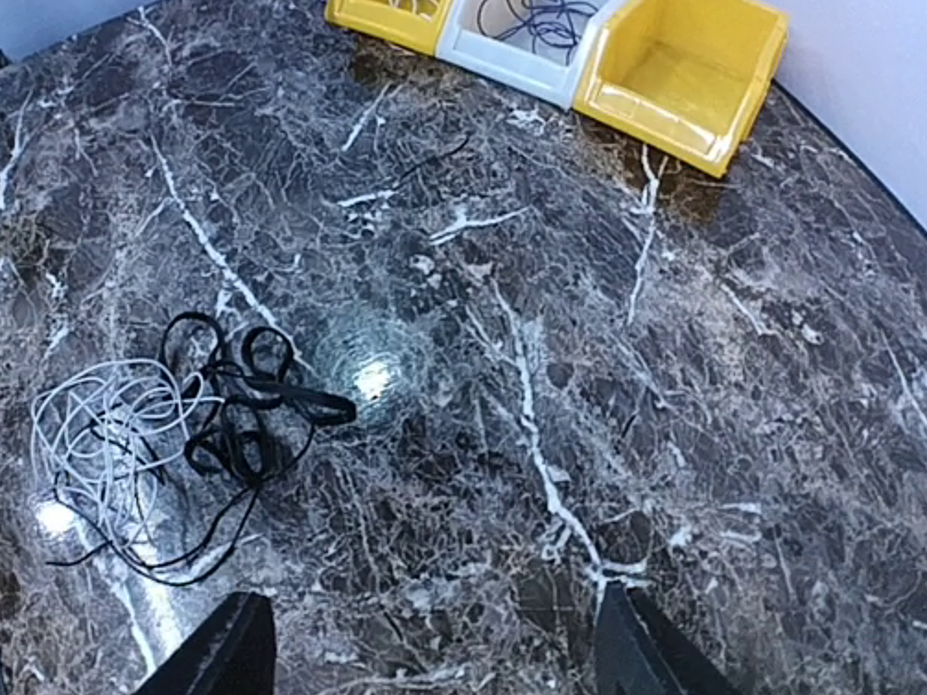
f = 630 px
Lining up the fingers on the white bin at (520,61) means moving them 6.4 centimetres to the right and 5.8 centimetres up.
